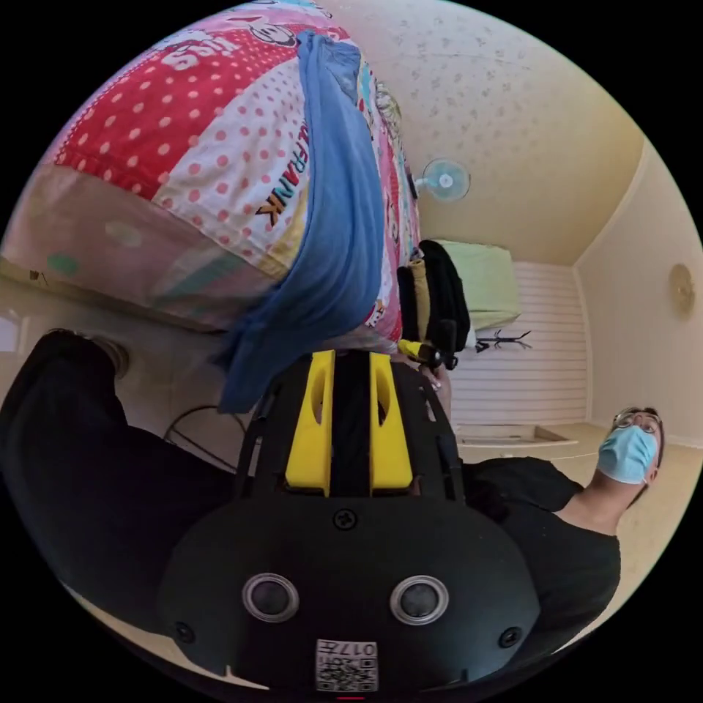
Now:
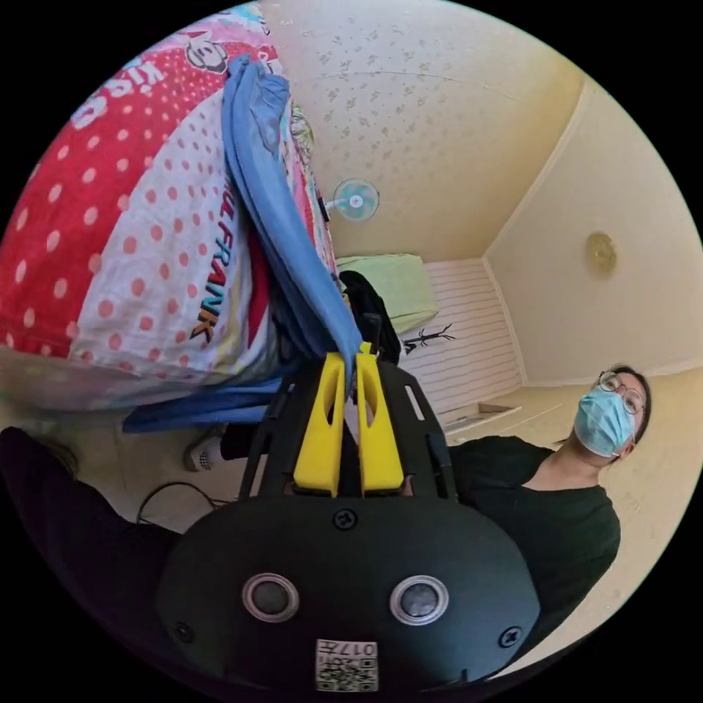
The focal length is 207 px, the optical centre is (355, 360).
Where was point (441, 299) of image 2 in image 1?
[524, 302]
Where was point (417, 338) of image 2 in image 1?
[491, 338]
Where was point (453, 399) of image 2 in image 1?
[513, 414]
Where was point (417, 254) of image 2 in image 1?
[506, 249]
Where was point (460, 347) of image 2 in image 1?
[534, 359]
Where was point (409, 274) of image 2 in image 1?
[495, 269]
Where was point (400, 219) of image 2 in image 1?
[491, 208]
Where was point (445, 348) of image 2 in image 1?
[519, 356]
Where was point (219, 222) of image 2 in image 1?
[297, 142]
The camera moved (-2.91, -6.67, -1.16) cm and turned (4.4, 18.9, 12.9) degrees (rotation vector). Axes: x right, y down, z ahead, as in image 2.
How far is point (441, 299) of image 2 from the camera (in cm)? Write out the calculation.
Same point in image 1: (524, 302)
Lens distortion: too large to triangulate
Depth: about 255.3 cm
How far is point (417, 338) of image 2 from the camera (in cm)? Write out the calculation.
Same point in image 1: (491, 338)
Lens distortion: too large to triangulate
Depth: about 238.4 cm
